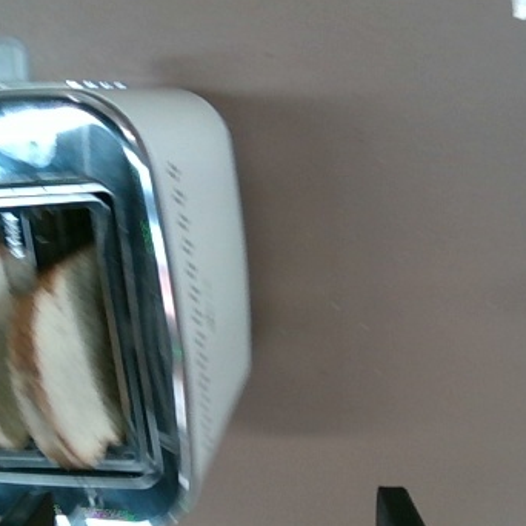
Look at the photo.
Compared with the left side of the image, does the right side show less or more of the toaster?
=> less
Which side edge, right or left, would the toaster leave the frame through if it took the longest horizontal path out?
=> right
